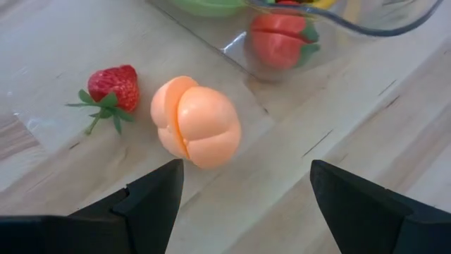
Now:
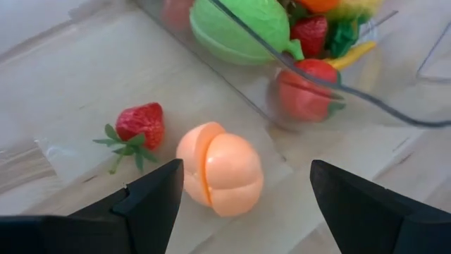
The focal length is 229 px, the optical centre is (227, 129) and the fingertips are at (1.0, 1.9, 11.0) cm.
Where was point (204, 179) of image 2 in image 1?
[178, 132]
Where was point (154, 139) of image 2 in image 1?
[127, 99]
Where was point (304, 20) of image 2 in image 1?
out of view
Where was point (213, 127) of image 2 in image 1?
[184, 80]
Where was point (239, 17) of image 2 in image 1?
out of view
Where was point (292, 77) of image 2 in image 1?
[264, 22]
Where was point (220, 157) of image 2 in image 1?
[192, 108]
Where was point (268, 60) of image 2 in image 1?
[239, 7]
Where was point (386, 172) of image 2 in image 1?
[374, 116]
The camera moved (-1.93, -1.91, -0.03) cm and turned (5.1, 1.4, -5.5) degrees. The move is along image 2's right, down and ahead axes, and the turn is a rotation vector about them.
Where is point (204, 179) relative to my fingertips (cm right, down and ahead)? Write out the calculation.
Same point in image 1: (178, 132)
Lens distortion: small
Without the rotation = (178, 132) rotated by (-5.1, -1.4, 5.5) degrees = (171, 147)
Shift in x = 171 - 204 = -33 px
Pixels from centre = 171 - 227 = -56 px
Depth = (focal length * move right - pixels from centre * move ahead) / shift = (229 * (-1.93) - (-56) * (-0.03)) / (-33) = (-441.97 - 1.68) / (-33) = -443.65 / (-33) = 13.4 cm
Right of the camera = (x - centre x) * depth / focal length = (204 - 227) * 13.4 / 229 = -1.3 cm
Down from the camera = (y - centre y) * depth / focal length = (179 - 129) * 13.4 / 229 = 2.9 cm
Offset = (right, down, depth) - fingertips = (-1.3, 2.9, 13.4) - (1.0, 1.9, 11.0) = (-2.3, 1.0, 2.4) cm
Between the fingers? no
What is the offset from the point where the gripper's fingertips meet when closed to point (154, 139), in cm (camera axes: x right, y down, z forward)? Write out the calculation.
Same point in image 1: (127, 99)
Lens distortion: small
Without the rotation = (127, 99) rotated by (-5.1, -1.4, 5.5) degrees = (124, 110)
Shift in x = 124 - 154 = -30 px
Pixels from centre = 124 - 227 = -103 px
Depth = (focal length * move right - pixels from centre * move ahead) / shift = (229 * (-1.93) - (-103) * (-0.03)) / (-30) = (-441.97 - 3.09) / (-30) = -445.06 / (-30) = 14.8 cm
Right of the camera = (x - centre x) * depth / focal length = (154 - 227) * 14.8 / 229 = -4.7 cm
Down from the camera = (y - centre y) * depth / focal length = (139 - 129) * 14.8 / 229 = 0.6 cm
Offset = (right, down, depth) - fingertips = (-4.7, 0.6, 14.8) - (1.0, 1.9, 11.0) = (-5.7, -1.3, 3.8) cm
Between the fingers? no
